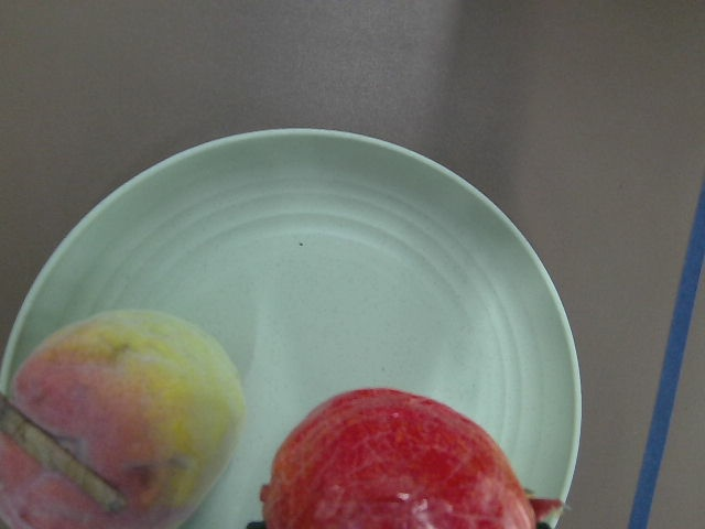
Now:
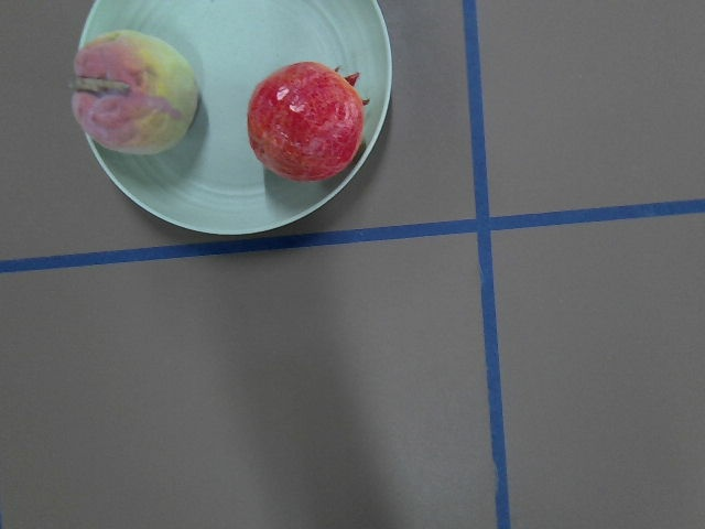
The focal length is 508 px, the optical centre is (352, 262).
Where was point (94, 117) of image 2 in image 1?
[24, 512]
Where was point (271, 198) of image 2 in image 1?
out of view
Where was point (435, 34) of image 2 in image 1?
[615, 406]
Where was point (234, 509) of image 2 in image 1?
out of view
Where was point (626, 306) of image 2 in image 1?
out of view
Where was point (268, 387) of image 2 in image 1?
out of view
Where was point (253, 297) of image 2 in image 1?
out of view
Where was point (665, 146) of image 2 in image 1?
out of view
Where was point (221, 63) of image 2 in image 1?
[286, 357]
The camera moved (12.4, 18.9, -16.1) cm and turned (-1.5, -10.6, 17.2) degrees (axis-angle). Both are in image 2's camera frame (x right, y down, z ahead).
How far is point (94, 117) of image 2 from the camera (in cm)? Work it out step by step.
Match in image 1: (24, 512)
Lens distortion: small
Without the rotation = (24, 512) rotated by (1.5, 10.6, -17.2) degrees = (222, 541)
Shift in y = 541 - 117 = 424 px
Pixels from centre = 541 - 262 = 279 px
Depth = (focal length * move down - pixels from centre * move ahead) / shift = (508 * 18.9 - 279 * (-16.1)) / 424 = (9601.2 - (-4491.9)) / 424 = 14093.1 / 424 = 33.2 cm
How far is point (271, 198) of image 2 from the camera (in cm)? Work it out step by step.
Match in image 1: out of view, so can't triangulate
Depth ≈ 38.3 cm
